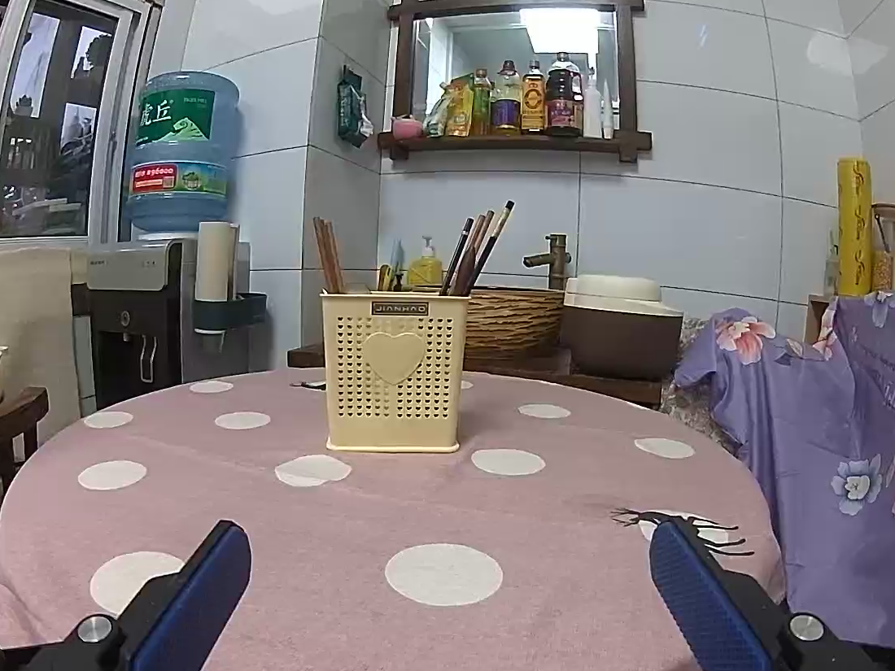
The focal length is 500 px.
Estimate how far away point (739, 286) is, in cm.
120.0
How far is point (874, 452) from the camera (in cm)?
70.4
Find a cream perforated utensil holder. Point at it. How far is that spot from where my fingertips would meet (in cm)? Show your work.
Where the fingertips would meet: at (454, 517), depth ≈ 12.9 cm
Cream perforated utensil holder: at (391, 345), depth ≈ 46.9 cm
Ahead = object depth − fingertip depth = 46.9 − 12.9 = 34.0 cm
Right of the fingertips ≈ -5.6 cm
Down from the fingertips ≈ -6.9 cm
Total distance = √(ahead² + right² + down²) = √(34.0² + (-5.6)² + (-6.9)²) = 35.1 cm
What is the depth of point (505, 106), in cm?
119.9
